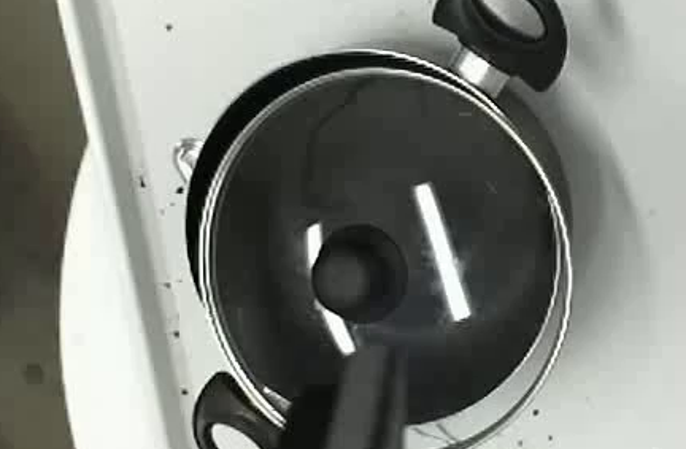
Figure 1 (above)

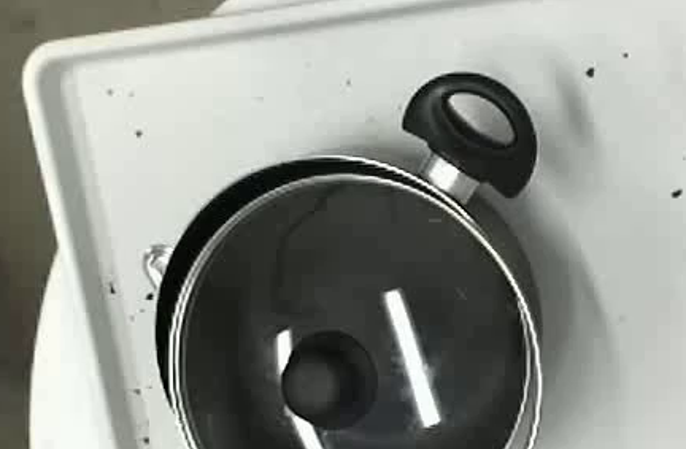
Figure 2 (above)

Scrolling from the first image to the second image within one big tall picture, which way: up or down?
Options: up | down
up
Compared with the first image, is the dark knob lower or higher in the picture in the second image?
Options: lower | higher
lower
